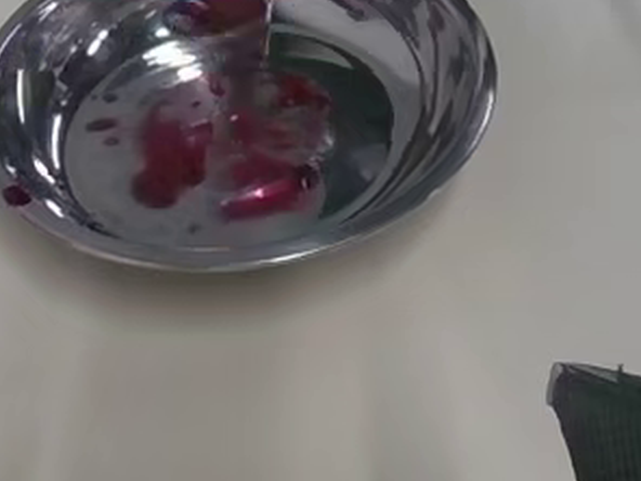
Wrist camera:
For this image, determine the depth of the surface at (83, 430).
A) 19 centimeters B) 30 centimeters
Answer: A) 19 centimeters
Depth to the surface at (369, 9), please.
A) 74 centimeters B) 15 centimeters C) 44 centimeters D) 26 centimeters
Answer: D) 26 centimeters
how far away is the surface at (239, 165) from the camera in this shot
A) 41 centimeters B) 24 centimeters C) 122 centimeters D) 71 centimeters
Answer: B) 24 centimeters
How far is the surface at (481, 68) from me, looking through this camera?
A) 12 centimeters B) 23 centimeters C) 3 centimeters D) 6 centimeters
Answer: B) 23 centimeters
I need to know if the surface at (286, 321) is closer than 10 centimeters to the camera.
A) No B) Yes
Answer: A) No
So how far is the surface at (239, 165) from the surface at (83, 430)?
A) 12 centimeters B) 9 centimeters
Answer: B) 9 centimeters
